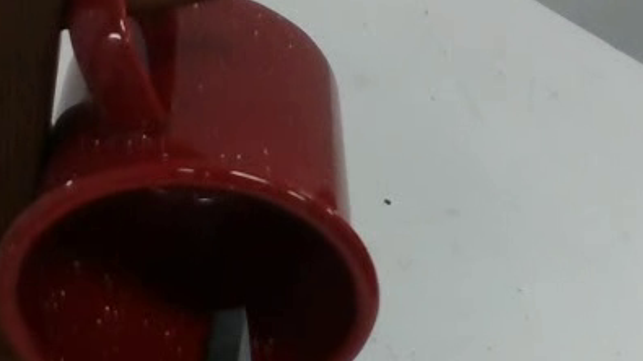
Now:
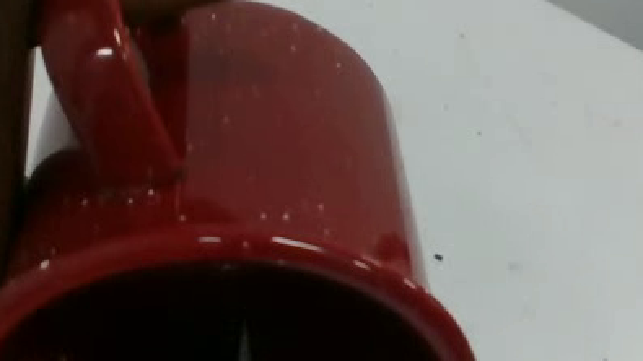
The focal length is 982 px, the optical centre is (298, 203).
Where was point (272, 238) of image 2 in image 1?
[230, 171]
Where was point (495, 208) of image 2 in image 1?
[441, 163]
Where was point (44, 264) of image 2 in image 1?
[69, 182]
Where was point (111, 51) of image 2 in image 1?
[118, 35]
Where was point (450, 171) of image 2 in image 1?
[404, 130]
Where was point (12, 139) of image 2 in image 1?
[45, 95]
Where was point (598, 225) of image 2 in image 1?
[528, 180]
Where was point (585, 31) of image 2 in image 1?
[538, 10]
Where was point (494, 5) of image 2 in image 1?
out of view
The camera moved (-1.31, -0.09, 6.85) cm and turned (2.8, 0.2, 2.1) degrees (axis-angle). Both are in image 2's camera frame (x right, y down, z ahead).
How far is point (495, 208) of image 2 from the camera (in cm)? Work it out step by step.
In image 1: (441, 163)
Lens distortion: small
Without the rotation = (441, 163) rotated by (-2.8, -0.2, -2.1) degrees = (437, 206)
Parallax in x = 437 − 495 = -58 px
Pixels from centre = 437 − 298 = 139 px
Depth = (focal length × move right − pixels from centre × move ahead) ÷ parallax = (982 × (-1.31) − 139 × 6.85) ÷ (-58) = (-1286.42 − 952.15) ÷ (-58) = -2238.57 ÷ (-58) = 38.6 cm
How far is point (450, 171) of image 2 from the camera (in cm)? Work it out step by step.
In image 1: (404, 130)
Lens distortion: small
Without the rotation = (404, 130) rotated by (-2.8, -0.2, -2.1) degrees = (398, 174)
Parallax in x = 398 − 450 = -52 px
Pixels from centre = 398 − 298 = 100 px
Depth = (focal length × move right − pixels from centre × move ahead) ÷ parallax = (982 × (-1.31) − 100 × 6.85) ÷ (-52) = (-1286.42 − 685) ÷ (-52) = -1971.42 ÷ (-52) = 37.9 cm
